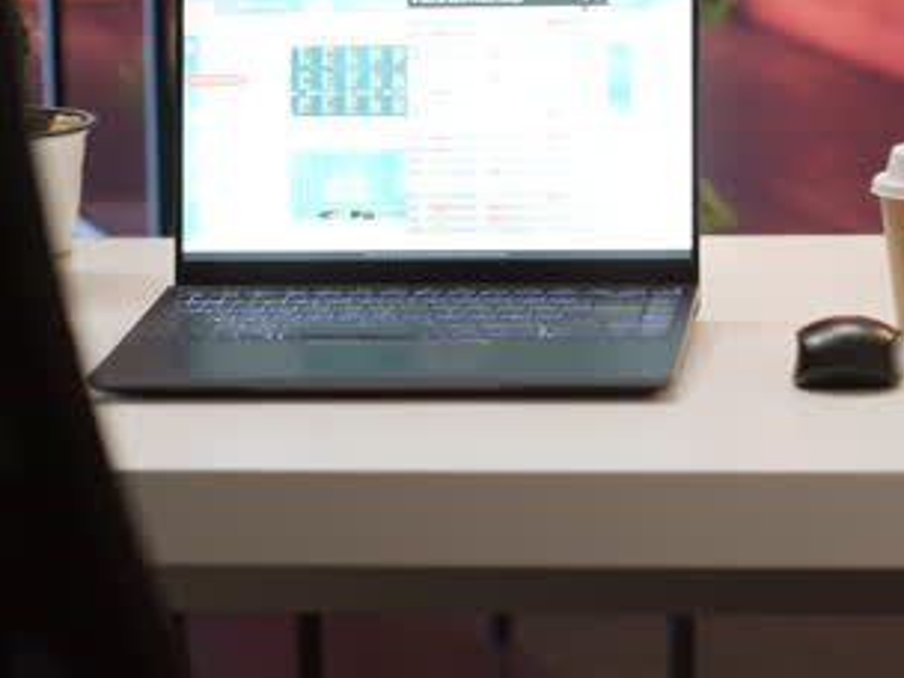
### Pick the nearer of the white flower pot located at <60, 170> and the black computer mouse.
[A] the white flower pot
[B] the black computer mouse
B

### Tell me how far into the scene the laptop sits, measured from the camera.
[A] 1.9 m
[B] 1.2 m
A

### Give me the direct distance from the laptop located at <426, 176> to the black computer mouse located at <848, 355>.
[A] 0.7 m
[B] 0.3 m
B

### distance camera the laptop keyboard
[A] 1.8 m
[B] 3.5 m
A

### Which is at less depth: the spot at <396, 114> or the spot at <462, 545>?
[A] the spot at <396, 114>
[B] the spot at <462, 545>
B

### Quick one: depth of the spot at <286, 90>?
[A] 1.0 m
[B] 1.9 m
B

